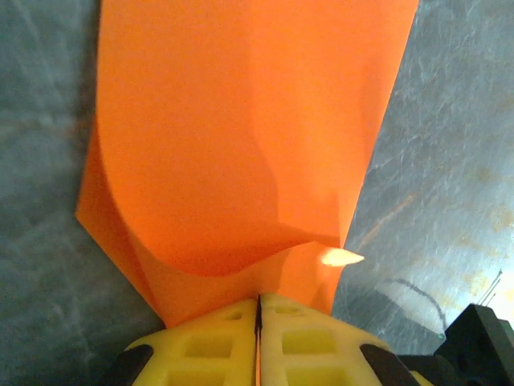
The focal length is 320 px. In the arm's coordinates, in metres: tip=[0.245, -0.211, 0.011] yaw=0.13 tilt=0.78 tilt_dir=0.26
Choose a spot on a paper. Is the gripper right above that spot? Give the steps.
Paper: at (234, 137)
Going straight down, the gripper lands at: (252, 307)
Gap right in the picture ~ -0.004 m
Gap up in the picture ~ 0.052 m
Picture right, in the arm's axes = (cos(yaw), sin(yaw)) = (cos(0.13), sin(0.13)) = (0.992, 0.130)
Picture up, in the arm's axes = (-sin(yaw), cos(yaw)) = (-0.130, 0.992)
Move = gap right * picture right + gap up * picture up = -0.004 * (0.992, 0.130) + 0.052 * (-0.130, 0.992) = (-0.011, 0.051) m
New position = tip + move = (0.245, -0.211) + (-0.011, 0.051) = (0.234, -0.160) m
Distance to move = sqrt((-0.011)**2 + 0.051**2) = 0.052 m
Lined up (within 0.02 m)? 0.052 >= 0.02, so no
